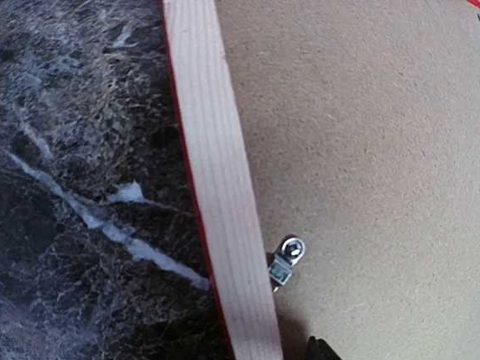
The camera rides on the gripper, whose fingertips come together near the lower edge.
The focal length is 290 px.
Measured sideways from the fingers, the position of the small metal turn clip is 1.4 cm to the right.
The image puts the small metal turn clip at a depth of 9.7 cm.
